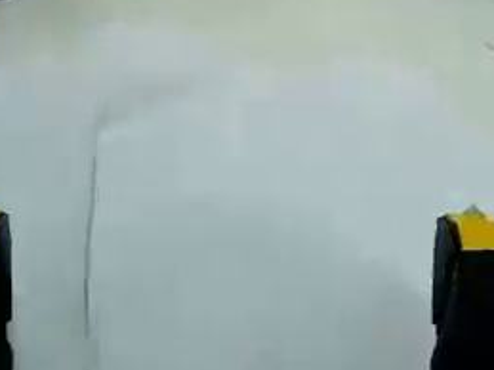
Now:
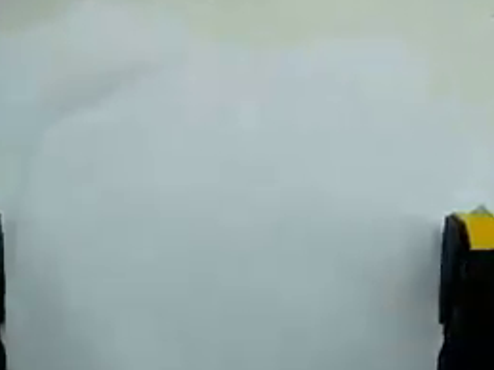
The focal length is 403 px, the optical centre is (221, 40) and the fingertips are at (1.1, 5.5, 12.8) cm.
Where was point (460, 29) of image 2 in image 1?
[452, 55]
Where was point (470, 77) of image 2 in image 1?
[459, 98]
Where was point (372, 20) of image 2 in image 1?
[374, 44]
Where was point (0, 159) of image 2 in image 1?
[25, 173]
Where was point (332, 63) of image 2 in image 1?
[341, 83]
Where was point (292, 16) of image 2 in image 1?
[303, 39]
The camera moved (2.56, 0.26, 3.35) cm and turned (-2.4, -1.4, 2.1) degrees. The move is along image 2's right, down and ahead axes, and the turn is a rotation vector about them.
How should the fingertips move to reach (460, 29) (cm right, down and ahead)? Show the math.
Same point in image 1: (452, 55)
Lens distortion: too large to triangulate
Depth ~ 28.3 cm
Right of the camera ~ 19.3 cm
Down from the camera ~ -0.8 cm
Offset = (right, down, depth) - fingertips = (19.3, -0.8, 28.3) - (1.1, 5.5, 12.8) = (18.2, -6.3, 15.5) cm
Between the fingers? no
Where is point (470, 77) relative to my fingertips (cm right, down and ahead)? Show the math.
Same point in image 1: (459, 98)
Lens distortion: too large to triangulate
Depth ~ 21.0 cm
Right of the camera ~ 15.1 cm
Down from the camera ~ 2.3 cm
Offset = (right, down, depth) - fingertips = (15.1, 2.3, 21.0) - (1.1, 5.5, 12.8) = (14.0, -3.2, 8.2) cm
Between the fingers? no
